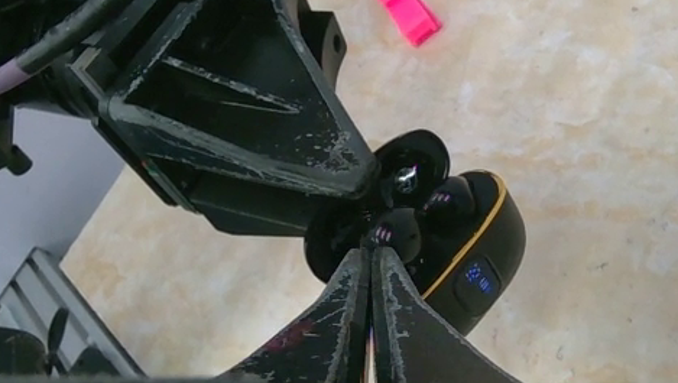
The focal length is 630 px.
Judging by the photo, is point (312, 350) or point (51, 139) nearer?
point (312, 350)

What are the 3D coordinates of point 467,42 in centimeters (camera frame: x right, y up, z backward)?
(9.9, 11.4, -46.9)

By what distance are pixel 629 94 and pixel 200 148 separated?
0.286 meters

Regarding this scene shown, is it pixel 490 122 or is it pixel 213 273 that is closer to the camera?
pixel 490 122

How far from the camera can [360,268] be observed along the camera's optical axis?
129mm

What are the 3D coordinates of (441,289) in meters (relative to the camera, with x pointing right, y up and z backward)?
(0.027, -0.025, -0.161)

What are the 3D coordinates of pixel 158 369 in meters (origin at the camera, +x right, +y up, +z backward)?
(-0.143, -0.142, -0.514)

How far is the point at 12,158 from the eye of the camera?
0.275m

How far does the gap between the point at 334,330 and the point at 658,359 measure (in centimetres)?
26.0

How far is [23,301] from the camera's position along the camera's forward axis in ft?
2.263

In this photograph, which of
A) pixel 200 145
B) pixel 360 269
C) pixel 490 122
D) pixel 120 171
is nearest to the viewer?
pixel 360 269

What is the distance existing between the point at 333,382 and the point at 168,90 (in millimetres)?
147

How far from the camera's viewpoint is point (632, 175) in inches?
13.50

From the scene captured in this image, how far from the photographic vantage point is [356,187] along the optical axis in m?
0.168

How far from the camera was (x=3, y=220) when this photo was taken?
2.314 ft

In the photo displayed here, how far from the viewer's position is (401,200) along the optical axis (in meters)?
0.176

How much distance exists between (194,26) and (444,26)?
0.325m

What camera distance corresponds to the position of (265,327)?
46.5 cm

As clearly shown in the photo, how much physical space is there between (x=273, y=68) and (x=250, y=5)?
3.1cm

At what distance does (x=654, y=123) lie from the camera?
0.349m

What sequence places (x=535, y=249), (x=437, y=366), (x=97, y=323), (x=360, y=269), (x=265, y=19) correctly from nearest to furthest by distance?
(x=437, y=366)
(x=360, y=269)
(x=265, y=19)
(x=535, y=249)
(x=97, y=323)

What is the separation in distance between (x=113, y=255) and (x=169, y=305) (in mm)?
121

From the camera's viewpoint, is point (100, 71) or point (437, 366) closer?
point (437, 366)
